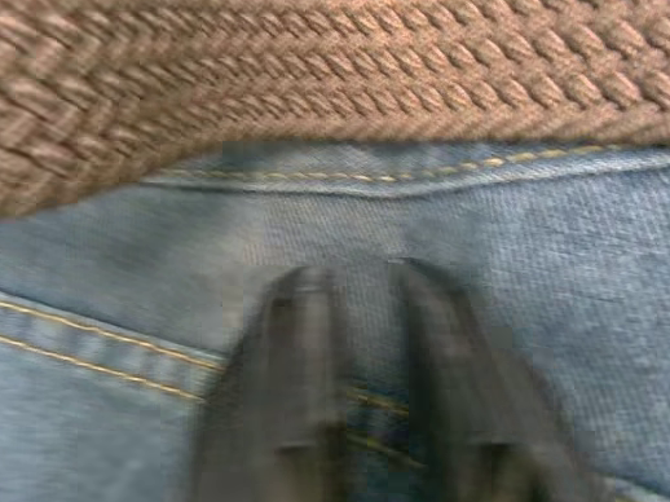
- the belt near <302, 64> further from lens than the point at <34, 299>
Reply YES or NO.
- NO.
- Find the distance between the point at <233, 157> and the belt near <302, 64>. A rough figure will do.
- The point at <233, 157> and the belt near <302, 64> are 0.03 m apart.
- From the viewpoint of this shot, is the point at <203, 212> under 0.092 m away? Reply YES or NO.
- NO.
- How far off is the point at <233, 157> from whoever took this picture? A rough figure will do.
- The depth at the point at <233, 157> is 0.12 m.
- How far does the point at <276, 65> lie from the point of view of this shot? A rough figure will do.
- The camera is separated from the point at <276, 65> by 0.10 m.
- Depth reading at the point at <329, 246>? A rough figure will do.
- The distance between the lens and the point at <329, 246> is 0.11 m.
- Checking: how far is the point at <282, 188> from my camera right now? A rough figure will do.
- The camera sees the point at <282, 188> at a depth of 0.11 m.
- Checking: how far is the point at <662, 346> from my camera right now? A rough figure will do.
- The distance between the camera and the point at <662, 346> comes out to 0.08 m.
